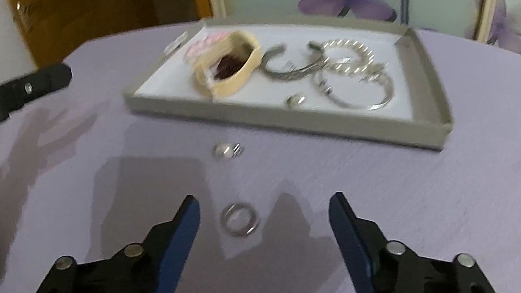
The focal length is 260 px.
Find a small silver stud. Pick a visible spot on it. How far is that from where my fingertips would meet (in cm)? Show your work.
Where the fingertips would meet: at (266, 204), depth: about 12.9 cm
Small silver stud: at (227, 150), depth: about 18.6 cm
Ahead = object depth - fingertip depth = 18.6 - 12.9 = 5.7 cm
Right of the fingertips: about -2.9 cm
Down from the fingertips: about -2.4 cm
Total distance = sqrt(ahead^2 + right^2 + down^2) = sqrt(5.7^2 + (-2.9)^2 + (-2.4)^2) = 6.8 cm
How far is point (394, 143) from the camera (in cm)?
17.8
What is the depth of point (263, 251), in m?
0.14
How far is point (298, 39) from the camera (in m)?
0.31
